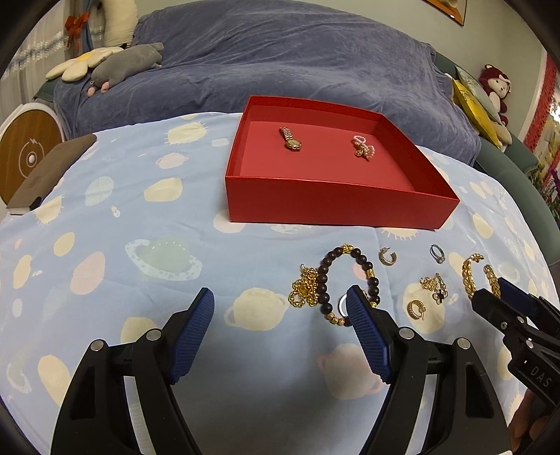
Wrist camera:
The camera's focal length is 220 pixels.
**Question:** Tell me how far into the scene point (166, 76) sits, measured from the camera.
**Answer:** 61.0 centimeters

**Question:** Tell me how far into the scene point (176, 307) sits, measured from the camera.
**Answer:** 13.4 centimeters

**Question:** Tell me how far into the scene point (207, 293) sits, measured from the camera.
**Answer:** 10.7 centimeters

**Question:** Tell me how far into the scene point (463, 224) sits, measured from the camera.
**Answer:** 23.7 centimeters

**Question:** Tell me how far into the scene point (141, 271) sits, measured from the camera.
**Answer:** 14.6 centimeters

**Question:** Tell me how far into the scene point (387, 76) sits, measured from the camera.
**Answer:** 85.1 centimeters

**Question:** So how far away from us is point (209, 154) in this picture?
**Answer:** 25.6 centimeters

**Question:** Now find how far point (207, 293) is from point (209, 154).
**Answer:** 20.8 centimeters

